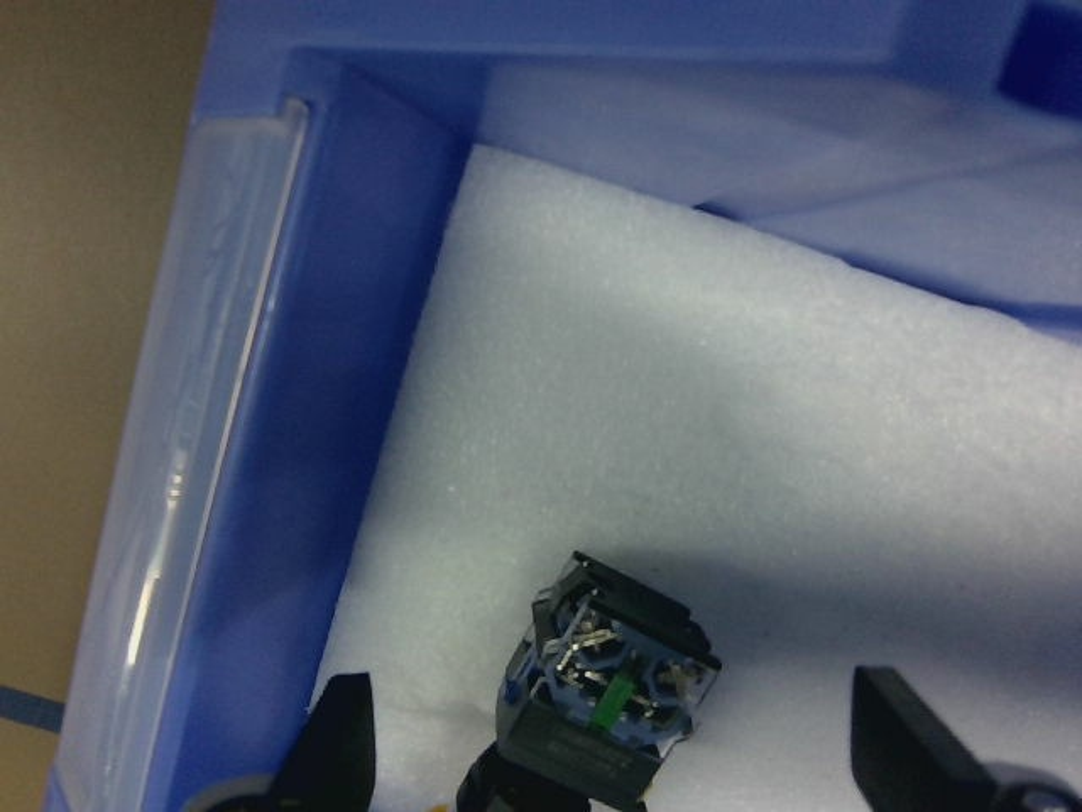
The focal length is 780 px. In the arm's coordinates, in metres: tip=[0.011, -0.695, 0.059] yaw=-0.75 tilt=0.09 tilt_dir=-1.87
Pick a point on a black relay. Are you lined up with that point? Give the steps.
Black relay: pixel (617, 675)
Going straight down, the gripper lands at: (606, 689)
Error right in the picture ≈ 0.002 m
Error up in the picture ≈ 0.003 m
Picture right, in the arm's axes = (cos(yaw), sin(yaw)) = (cos(-0.75), sin(-0.75)) = (0.732, -0.682)
Picture up, in the arm's axes = (-sin(yaw), cos(yaw)) = (0.682, 0.732)
Move = error right × picture right + error up × picture up = 0.002 × (0.732, -0.682) + 0.003 × (0.682, 0.732) = (0.004, 0.001) m
Target = tip + move = (0.011, -0.695) + (0.004, 0.001) = (0.015, -0.694) m
Distance to move = √(0.004² + 0.001²) = 0.004 m
Lined up (within 0.02 m)? 0.004 < 0.02, so yes
